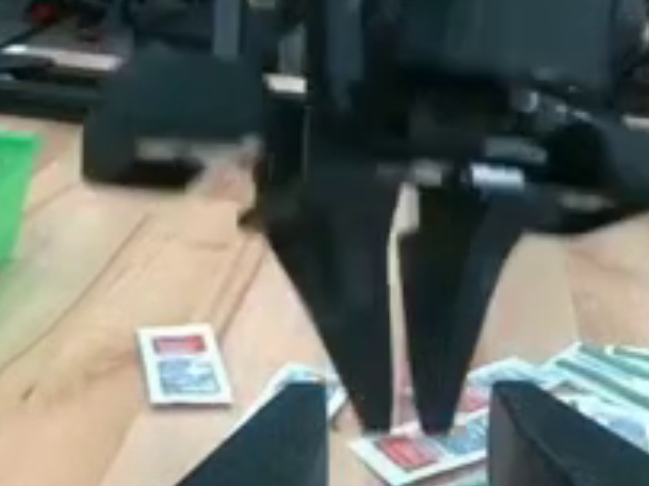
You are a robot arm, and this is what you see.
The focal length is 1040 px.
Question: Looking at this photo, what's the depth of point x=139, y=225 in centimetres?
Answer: Roughly 55.9 cm.

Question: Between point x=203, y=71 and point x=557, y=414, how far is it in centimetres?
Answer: About 20.7 cm.

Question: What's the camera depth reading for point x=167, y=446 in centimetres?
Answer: Around 37.4 cm.

